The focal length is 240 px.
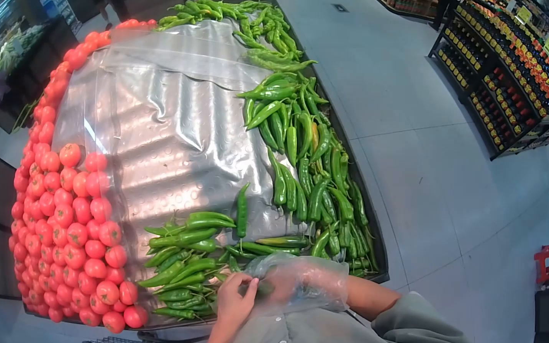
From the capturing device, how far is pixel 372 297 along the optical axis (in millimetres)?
366

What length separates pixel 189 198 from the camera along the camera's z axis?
0.57m

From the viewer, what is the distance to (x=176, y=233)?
51.9 centimetres

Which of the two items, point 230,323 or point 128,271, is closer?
point 230,323

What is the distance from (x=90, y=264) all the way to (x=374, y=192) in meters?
1.80

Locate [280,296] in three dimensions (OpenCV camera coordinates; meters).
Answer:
(0.012, 0.262, 0.448)

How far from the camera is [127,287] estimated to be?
48.7cm

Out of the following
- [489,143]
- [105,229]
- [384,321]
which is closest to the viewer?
[384,321]

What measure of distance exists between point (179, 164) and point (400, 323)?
59.0 centimetres

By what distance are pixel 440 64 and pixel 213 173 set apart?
10.497 ft

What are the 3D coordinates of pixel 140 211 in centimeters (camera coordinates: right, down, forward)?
(-36.7, 10.4, 56.3)

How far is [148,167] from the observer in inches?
22.14

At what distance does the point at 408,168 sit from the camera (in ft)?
5.63

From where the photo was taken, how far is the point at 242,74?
2.554 ft

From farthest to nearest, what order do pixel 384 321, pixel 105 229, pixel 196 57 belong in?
1. pixel 196 57
2. pixel 105 229
3. pixel 384 321

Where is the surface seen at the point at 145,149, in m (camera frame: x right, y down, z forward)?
(-0.342, -0.064, 0.558)

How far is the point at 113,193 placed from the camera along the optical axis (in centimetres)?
54.1

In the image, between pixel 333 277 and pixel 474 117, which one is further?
pixel 474 117

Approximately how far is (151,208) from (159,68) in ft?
1.40

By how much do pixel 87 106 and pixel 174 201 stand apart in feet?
1.36

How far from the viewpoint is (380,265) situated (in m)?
0.60

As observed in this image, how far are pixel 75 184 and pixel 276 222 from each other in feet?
1.89

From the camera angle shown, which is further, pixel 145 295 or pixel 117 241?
pixel 145 295
